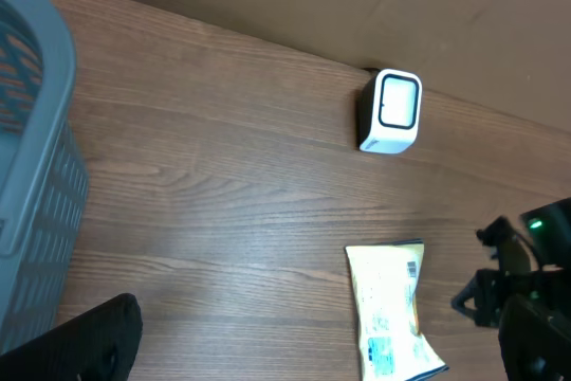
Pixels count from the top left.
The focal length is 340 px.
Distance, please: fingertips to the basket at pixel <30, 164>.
roughly 19.6 cm
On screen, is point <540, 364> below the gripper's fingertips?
yes
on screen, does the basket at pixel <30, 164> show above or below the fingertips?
above
